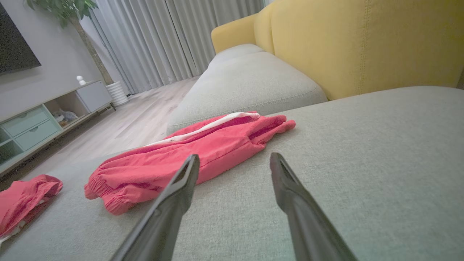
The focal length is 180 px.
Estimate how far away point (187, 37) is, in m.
3.206
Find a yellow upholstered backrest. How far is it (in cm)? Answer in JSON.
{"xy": [366, 45], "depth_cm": 41.8}
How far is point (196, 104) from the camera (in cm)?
64.8
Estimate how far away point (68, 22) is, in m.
2.532
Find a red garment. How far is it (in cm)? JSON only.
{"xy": [128, 181], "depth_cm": 21.2}
